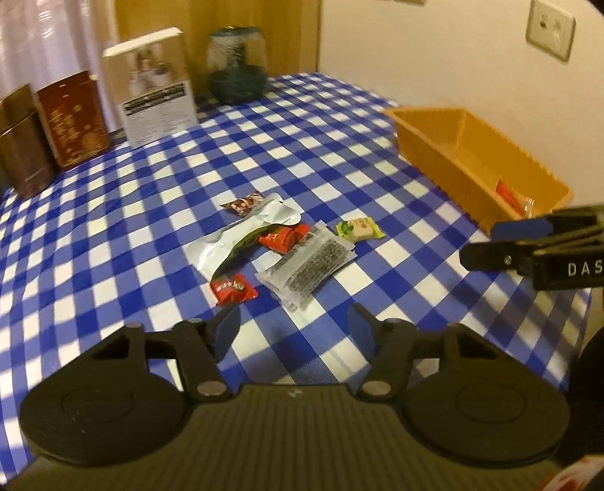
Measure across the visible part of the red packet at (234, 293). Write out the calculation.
Actual size ≈ 2.2 cm
Endpoints: (230, 279), (238, 303)
Size in the image = √((238 - 230)² + (303 - 279)²) = 25 px
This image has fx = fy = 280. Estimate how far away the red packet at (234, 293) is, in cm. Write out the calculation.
Distance from the camera = focal length · actual size / size in the image = 280 · 2.2 / 25 = 24.6 cm
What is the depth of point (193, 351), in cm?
7.6
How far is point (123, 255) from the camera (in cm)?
26.8
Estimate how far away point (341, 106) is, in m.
0.53
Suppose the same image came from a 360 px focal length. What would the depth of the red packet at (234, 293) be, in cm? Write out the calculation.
Distance from the camera = focal length · actual size / size in the image = 360 · 2.2 / 25 = 31.7 cm
